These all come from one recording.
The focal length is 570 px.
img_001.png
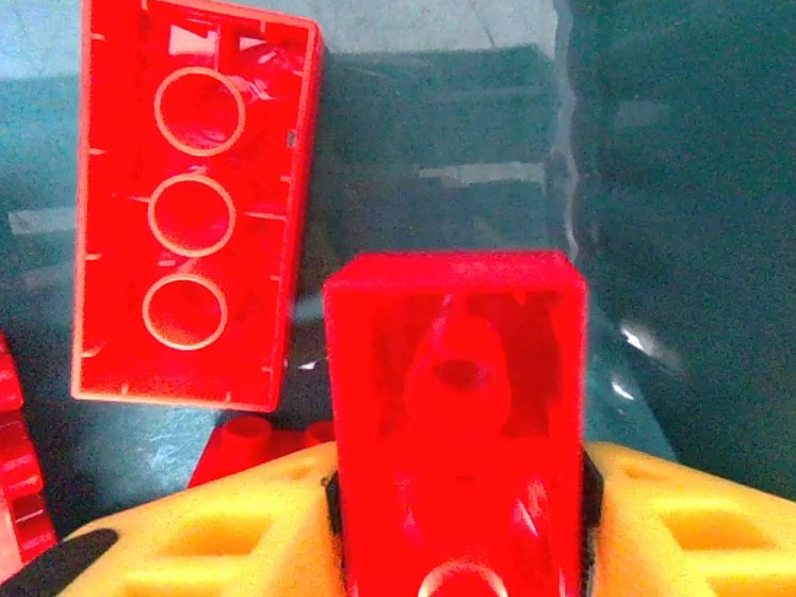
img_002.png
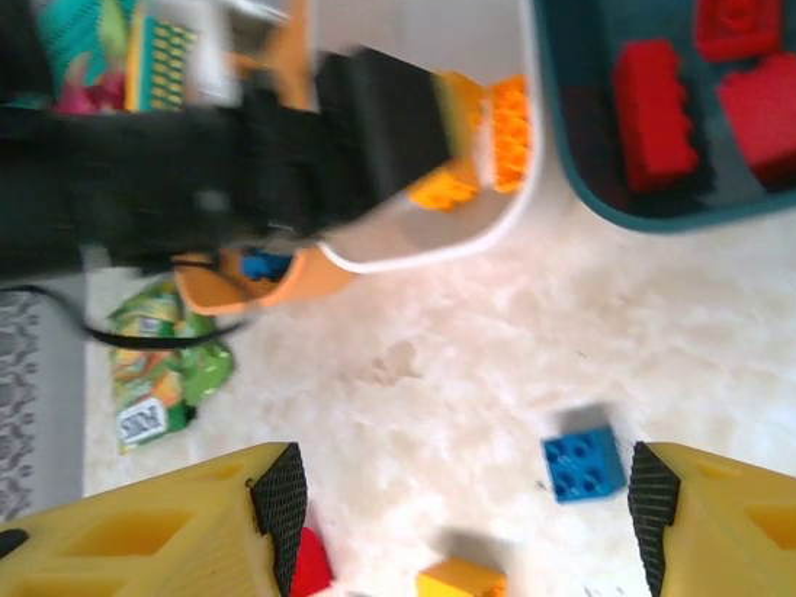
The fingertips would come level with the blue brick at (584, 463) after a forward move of 5.3 in.
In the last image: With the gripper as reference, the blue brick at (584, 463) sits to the right.
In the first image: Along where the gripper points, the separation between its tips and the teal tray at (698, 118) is 0.8 in.
